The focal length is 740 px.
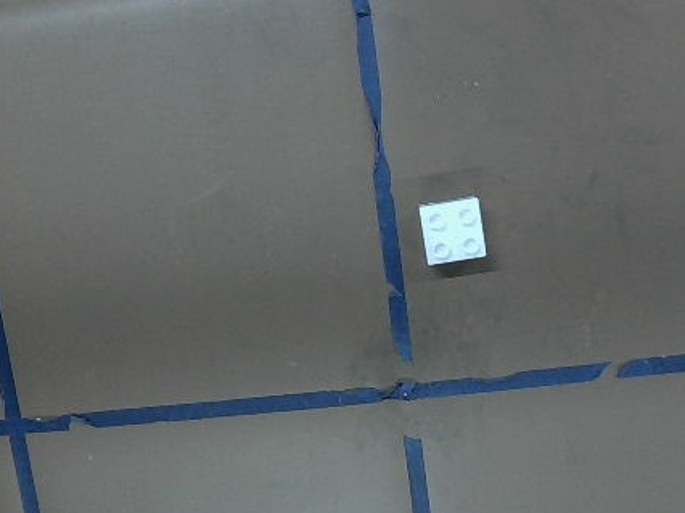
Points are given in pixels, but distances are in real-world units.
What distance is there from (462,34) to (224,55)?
13.1 centimetres

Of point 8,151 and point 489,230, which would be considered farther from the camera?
point 8,151

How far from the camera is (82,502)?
0.46 metres

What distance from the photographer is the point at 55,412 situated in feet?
1.50

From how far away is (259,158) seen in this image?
423mm

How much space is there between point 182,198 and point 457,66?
0.563 ft

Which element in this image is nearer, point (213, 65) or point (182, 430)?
point (213, 65)

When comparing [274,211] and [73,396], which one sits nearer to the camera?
[274,211]

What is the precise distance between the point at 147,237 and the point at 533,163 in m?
0.22

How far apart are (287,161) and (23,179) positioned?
0.510 ft

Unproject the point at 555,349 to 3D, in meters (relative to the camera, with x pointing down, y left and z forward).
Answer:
(0.053, -0.121, 0.417)

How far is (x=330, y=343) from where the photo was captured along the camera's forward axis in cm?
43.2

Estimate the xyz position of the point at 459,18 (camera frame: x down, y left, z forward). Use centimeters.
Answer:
(-12.8, -6.3, 40.0)

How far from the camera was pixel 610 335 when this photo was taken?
1.351 ft

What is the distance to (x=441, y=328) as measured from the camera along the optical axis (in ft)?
1.39

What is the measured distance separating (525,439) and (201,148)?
0.820 feet

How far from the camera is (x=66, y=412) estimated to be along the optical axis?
457mm

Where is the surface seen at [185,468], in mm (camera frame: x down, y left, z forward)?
(129, 95, 453)

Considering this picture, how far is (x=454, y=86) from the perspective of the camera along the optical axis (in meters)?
0.41

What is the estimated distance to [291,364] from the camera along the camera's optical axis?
437mm

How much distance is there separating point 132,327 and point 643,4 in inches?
13.30
